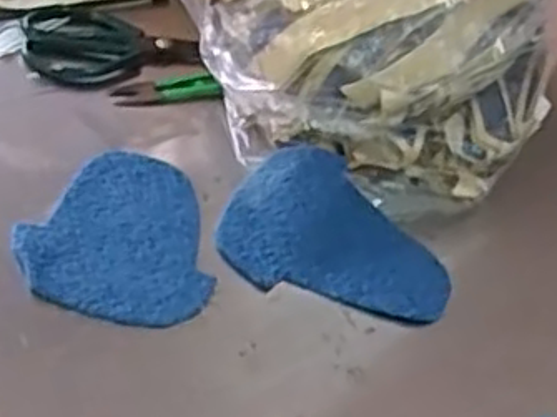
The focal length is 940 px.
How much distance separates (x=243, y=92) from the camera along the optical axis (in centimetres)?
71.9

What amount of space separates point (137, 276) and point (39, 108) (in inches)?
7.94

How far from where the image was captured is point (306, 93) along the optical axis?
696 mm

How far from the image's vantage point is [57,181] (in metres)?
0.646

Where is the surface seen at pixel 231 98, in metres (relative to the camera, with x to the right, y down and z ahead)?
(-0.038, -0.086, 0.740)

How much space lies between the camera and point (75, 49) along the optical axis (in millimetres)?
781

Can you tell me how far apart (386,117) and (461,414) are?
0.220 m

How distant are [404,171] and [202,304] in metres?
0.222

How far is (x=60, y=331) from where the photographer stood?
1.797 feet

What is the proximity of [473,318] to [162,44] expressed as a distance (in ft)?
1.148

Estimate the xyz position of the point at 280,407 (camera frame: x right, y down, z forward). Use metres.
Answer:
(-0.001, 0.113, 0.543)

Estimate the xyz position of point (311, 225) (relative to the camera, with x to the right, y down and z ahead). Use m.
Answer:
(0.021, 0.011, 0.660)

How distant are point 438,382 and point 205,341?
14.2 centimetres

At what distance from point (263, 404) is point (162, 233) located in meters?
0.147

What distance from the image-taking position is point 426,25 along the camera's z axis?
68.6 cm

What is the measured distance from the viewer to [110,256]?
601mm

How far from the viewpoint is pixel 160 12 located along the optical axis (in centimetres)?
89.0

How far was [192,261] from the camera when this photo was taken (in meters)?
0.617
